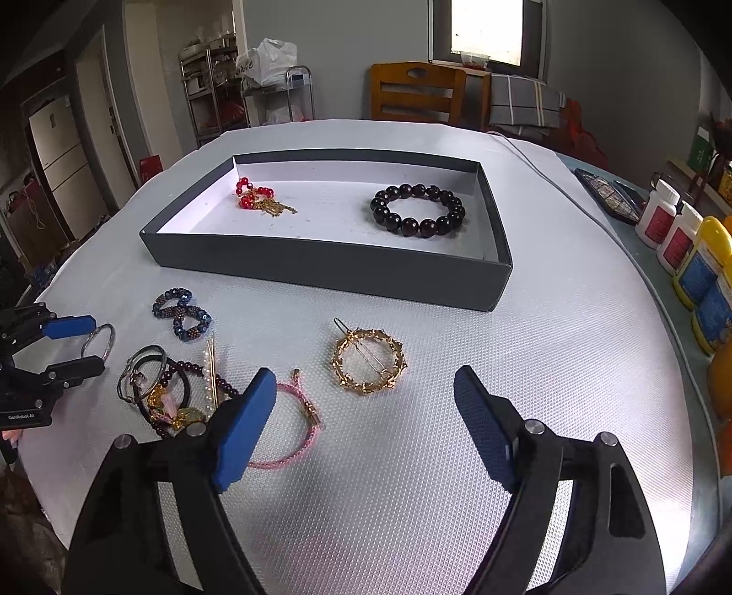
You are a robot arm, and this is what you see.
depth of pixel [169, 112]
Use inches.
61 in

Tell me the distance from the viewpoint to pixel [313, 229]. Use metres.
0.23 m

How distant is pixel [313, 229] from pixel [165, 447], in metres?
0.20 m

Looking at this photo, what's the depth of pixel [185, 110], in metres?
1.68 m

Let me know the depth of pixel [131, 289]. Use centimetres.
20 cm

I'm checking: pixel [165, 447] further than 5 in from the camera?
Nope

